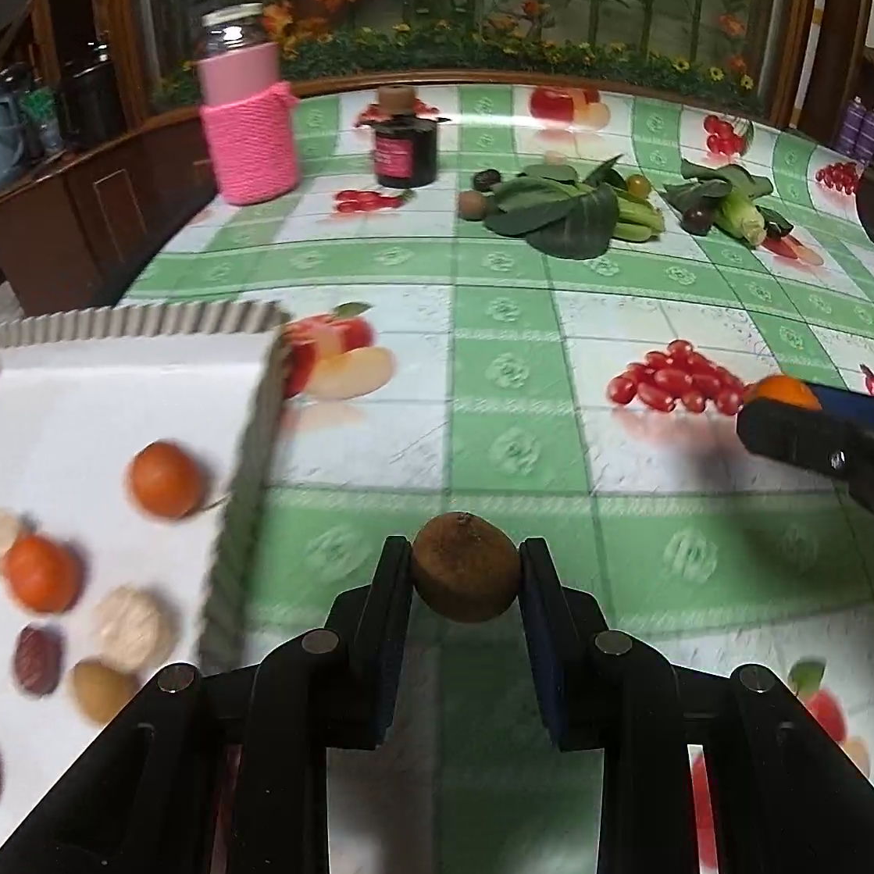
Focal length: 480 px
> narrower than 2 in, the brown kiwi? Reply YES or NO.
YES
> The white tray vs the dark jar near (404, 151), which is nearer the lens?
the white tray
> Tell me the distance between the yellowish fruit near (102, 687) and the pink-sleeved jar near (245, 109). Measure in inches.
15.5 in
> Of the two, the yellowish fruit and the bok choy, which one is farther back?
the bok choy
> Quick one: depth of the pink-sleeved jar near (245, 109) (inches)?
11.4 in
